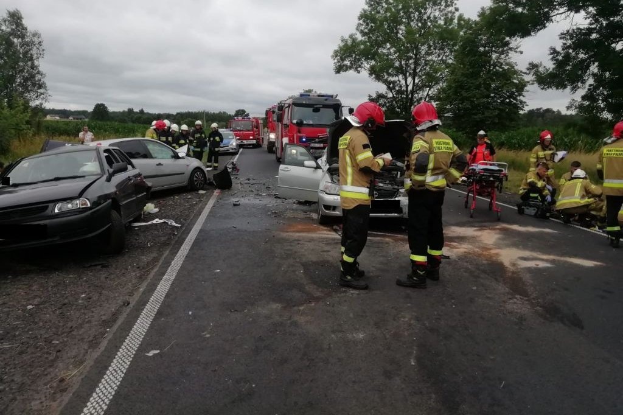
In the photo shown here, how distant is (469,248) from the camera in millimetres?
6352

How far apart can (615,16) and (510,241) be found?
1257cm

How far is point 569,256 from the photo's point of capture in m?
6.02

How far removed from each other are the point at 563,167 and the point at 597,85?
3236 millimetres

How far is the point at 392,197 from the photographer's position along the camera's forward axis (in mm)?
7277

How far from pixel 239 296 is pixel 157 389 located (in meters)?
1.59

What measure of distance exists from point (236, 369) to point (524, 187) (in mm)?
8643

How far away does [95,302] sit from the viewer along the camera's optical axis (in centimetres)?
427

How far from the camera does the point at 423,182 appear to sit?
15.2 feet

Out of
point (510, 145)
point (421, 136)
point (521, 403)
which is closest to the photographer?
point (521, 403)

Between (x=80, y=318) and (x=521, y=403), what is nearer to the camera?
(x=521, y=403)

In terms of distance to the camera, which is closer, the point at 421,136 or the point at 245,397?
the point at 245,397

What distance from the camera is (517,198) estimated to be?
12117mm

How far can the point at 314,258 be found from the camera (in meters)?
5.64

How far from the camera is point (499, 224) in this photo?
8.25 metres

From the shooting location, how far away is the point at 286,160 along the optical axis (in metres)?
9.23

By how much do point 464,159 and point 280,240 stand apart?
311 cm

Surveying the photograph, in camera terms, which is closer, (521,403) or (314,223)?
(521,403)

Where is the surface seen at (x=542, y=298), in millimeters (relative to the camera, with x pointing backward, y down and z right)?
(-4379, 955, 2431)

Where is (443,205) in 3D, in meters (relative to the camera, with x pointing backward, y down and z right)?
(-10.32, -0.05, 3.28)

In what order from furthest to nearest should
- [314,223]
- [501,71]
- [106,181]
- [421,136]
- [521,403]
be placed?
[501,71]
[314,223]
[106,181]
[421,136]
[521,403]

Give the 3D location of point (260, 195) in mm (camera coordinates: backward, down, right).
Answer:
(-11047, -314, -1346)

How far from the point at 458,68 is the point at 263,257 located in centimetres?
1862
